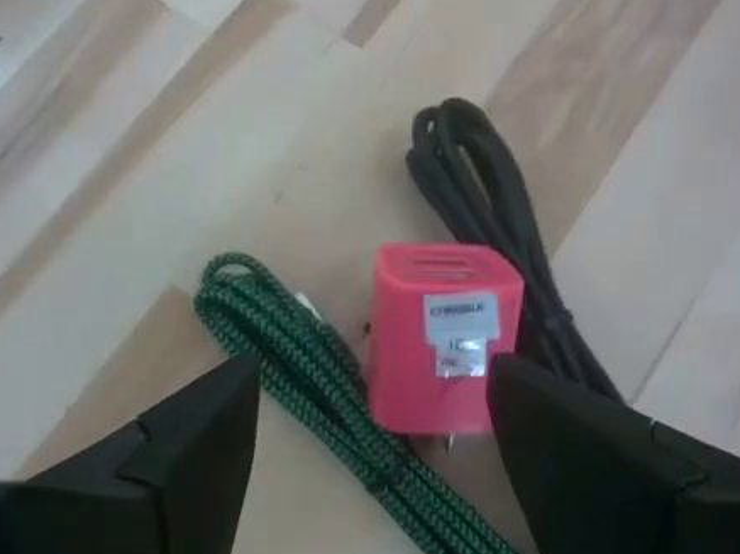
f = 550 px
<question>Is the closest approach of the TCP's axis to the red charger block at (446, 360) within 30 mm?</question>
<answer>yes</answer>
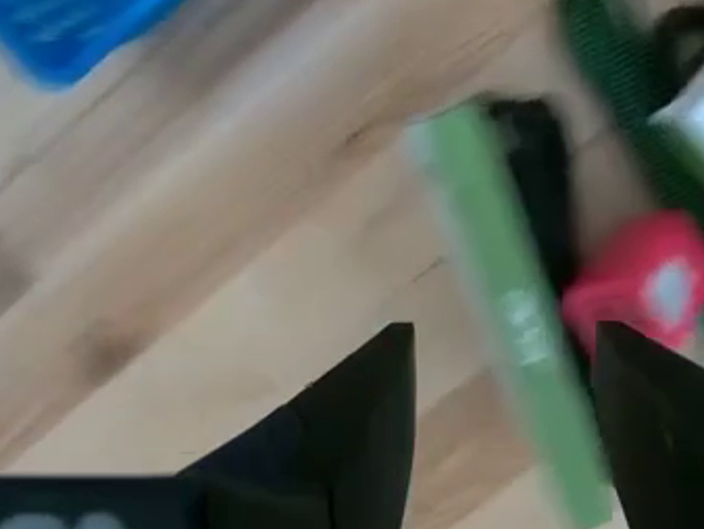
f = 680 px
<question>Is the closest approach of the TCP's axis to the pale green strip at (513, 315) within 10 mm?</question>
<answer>no</answer>
